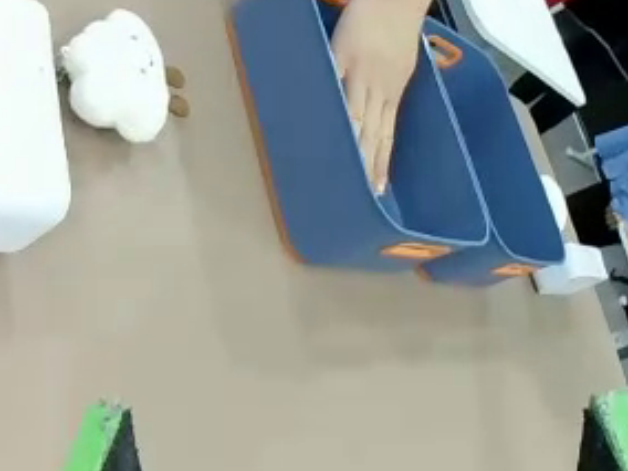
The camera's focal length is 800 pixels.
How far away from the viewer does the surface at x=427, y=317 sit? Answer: Close to 77.4 centimetres.
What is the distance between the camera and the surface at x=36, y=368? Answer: I'd estimate 41.9 centimetres.
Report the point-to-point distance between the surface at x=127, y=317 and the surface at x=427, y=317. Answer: Close to 36.9 centimetres.
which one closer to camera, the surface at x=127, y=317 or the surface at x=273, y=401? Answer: The surface at x=127, y=317 is nearer.
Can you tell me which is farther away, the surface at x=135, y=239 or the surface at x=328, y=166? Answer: I think the surface at x=328, y=166.
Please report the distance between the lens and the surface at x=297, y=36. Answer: Close to 63.0 centimetres.
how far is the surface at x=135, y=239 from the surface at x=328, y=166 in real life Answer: approx 16.4 centimetres
